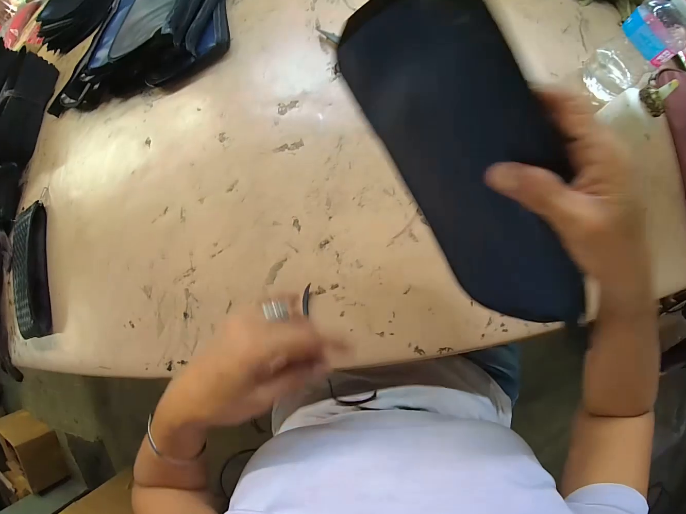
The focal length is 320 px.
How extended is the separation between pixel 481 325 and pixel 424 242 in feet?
0.30

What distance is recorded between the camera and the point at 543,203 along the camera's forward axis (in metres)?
0.12

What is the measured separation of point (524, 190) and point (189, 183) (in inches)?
11.84

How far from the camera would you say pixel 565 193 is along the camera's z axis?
0.11m

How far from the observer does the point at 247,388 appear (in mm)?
165

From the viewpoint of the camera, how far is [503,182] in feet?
0.40

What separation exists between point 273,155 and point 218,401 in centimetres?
22.2

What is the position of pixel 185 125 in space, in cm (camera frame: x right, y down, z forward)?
(-17.7, -14.8, 30.1)

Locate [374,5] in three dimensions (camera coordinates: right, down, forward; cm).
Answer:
(1.3, -12.3, 11.7)

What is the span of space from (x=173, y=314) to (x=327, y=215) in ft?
0.61

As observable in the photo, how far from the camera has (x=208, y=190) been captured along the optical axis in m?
0.29

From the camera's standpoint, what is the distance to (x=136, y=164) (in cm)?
30.5

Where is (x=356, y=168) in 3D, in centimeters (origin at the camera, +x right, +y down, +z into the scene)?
(1.2, -8.1, 28.0)

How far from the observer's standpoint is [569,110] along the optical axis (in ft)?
0.32

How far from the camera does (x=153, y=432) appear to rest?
18.7 cm

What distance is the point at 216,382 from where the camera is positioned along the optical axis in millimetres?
161

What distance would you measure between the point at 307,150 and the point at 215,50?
18.5 cm
